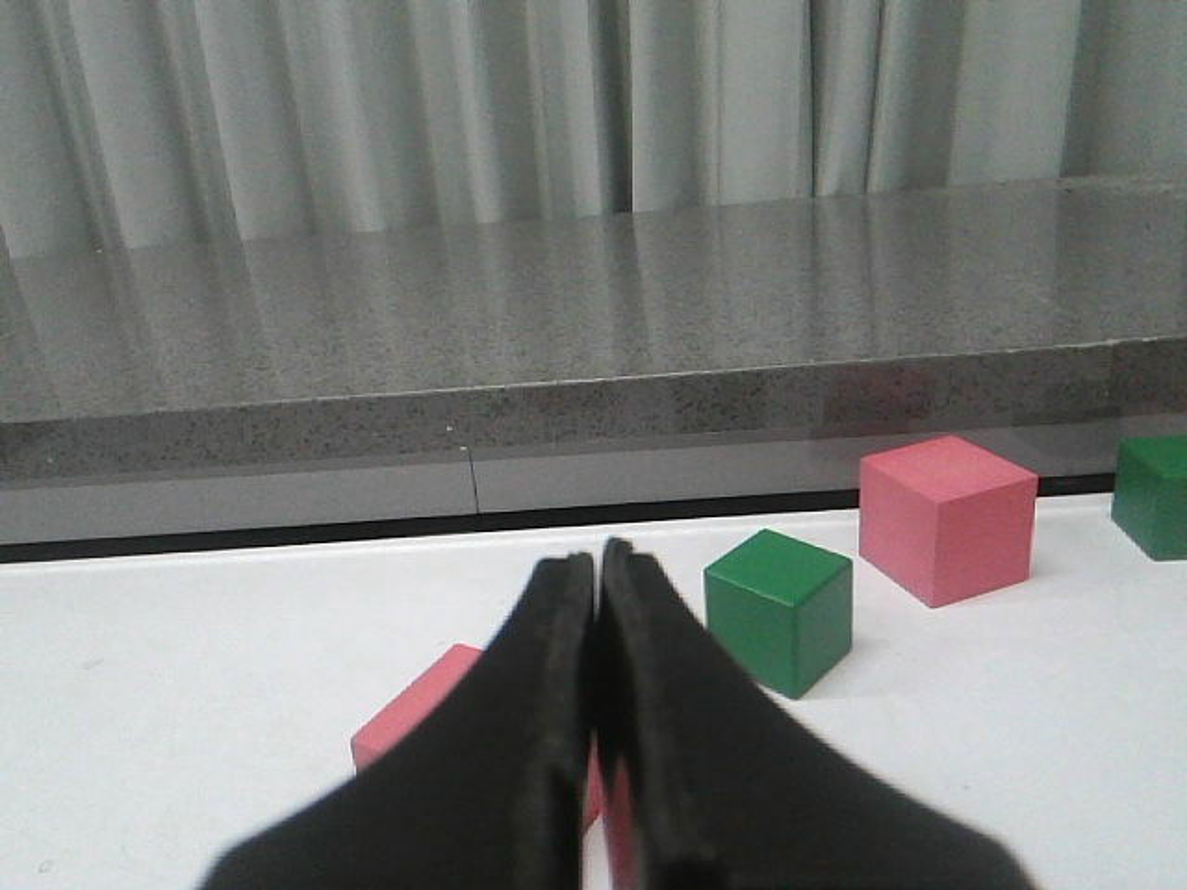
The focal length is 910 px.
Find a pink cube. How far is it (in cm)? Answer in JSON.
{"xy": [946, 505], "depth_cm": 43.9}
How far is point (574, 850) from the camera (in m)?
0.08
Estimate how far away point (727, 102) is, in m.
1.09
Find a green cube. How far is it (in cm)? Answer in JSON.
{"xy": [776, 592], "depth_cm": 39.6}
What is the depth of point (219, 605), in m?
0.52
